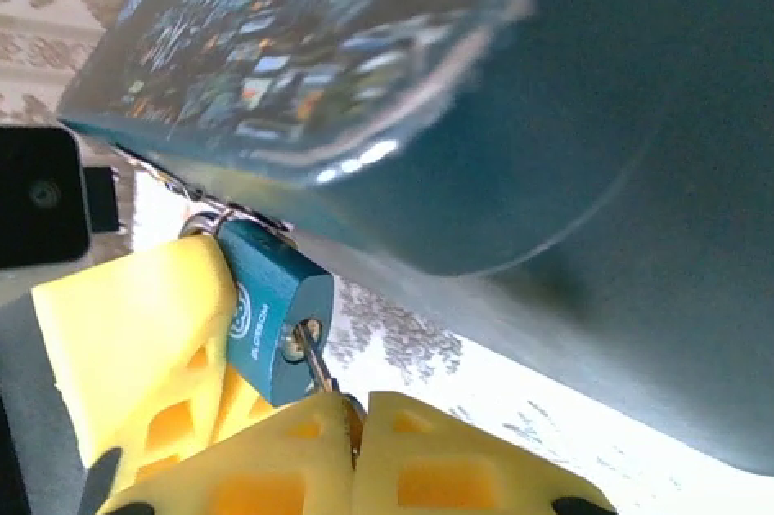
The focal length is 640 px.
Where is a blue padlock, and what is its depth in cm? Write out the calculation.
Pixel: (283, 290)
Edge pixels: (236, 311), (332, 278)
Size in pixels = √((332 − 236)² + (311 − 278)²) = 102 px
Actual size ≈ 1.8 cm
Distance = focal length × actual size ÷ size in pixels = 640 × 1.8 ÷ 102 = 11.3 cm
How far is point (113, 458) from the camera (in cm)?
10.5
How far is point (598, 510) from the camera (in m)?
0.061
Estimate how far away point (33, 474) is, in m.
0.123
